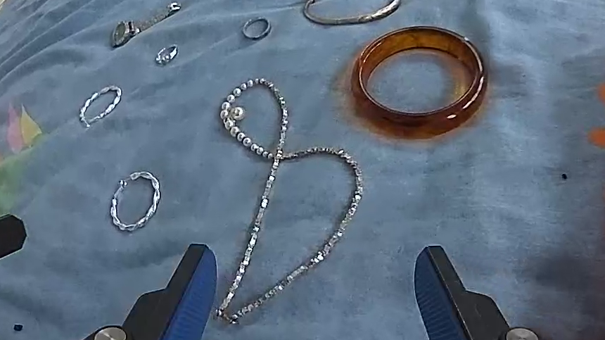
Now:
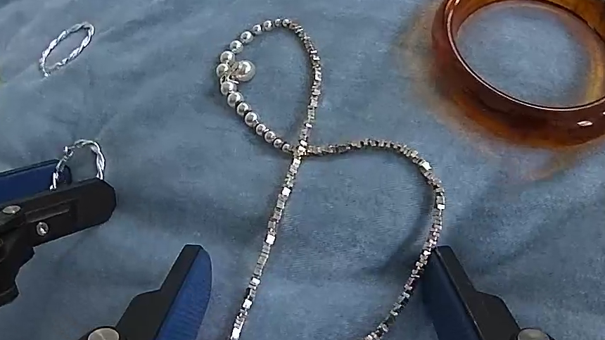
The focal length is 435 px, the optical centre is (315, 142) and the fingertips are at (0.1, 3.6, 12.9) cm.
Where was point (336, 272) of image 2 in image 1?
[300, 222]
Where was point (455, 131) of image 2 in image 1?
[366, 135]
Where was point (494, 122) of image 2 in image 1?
[390, 126]
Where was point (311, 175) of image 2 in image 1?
[284, 170]
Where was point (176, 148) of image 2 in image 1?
[199, 164]
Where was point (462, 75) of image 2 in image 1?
[369, 103]
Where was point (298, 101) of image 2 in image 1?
[274, 128]
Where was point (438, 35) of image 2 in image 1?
[355, 81]
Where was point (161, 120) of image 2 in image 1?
[186, 148]
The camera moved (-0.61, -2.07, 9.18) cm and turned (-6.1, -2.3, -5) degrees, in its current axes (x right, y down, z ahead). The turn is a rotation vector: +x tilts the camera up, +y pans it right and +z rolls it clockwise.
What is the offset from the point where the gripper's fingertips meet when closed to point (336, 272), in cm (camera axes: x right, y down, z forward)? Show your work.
Same point in image 1: (300, 222)
Lens distortion: small
Without the rotation = (300, 222) rotated by (6.1, 2.3, 5) degrees = (313, 174)
Disparity in y = 174 - 272 = -98 px
Pixels from centre = 174 - 142 = 32 px
Depth = (focal length * move down - pixels from centre * move ahead) / disparity = (435 * (-2.07) - 32 * 9.18) / (-98) = (-900.45 - 293.76) / (-98) = -1194.21 / (-98) = 12.2 cm
Right of the camera = (x - centre x) * depth / focal length = (336 - 315) * 12.2 / 435 = 0.6 cm
Down from the camera = (y - centre y) * depth / focal length = (272 - 142) * 12.2 / 435 = 3.6 cm
Offset = (right, down, depth) - fingertips = (0.6, 3.6, 12.2) - (0.1, 3.6, 12.9) = (0.5, 0.0, -0.7) cm
Between the fingers? yes
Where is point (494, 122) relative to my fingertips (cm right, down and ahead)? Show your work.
Same point in image 1: (390, 126)
Lens distortion: too large to triangulate
Depth by eye: about 12.2 cm
Right of the camera: about 5.3 cm
Down from the camera: about -0.6 cm
Offset = (right, down, depth) - fingertips = (5.3, -0.6, 12.2) - (0.1, 3.6, 12.9) = (5.2, -4.2, -0.7) cm
Between the fingers? no
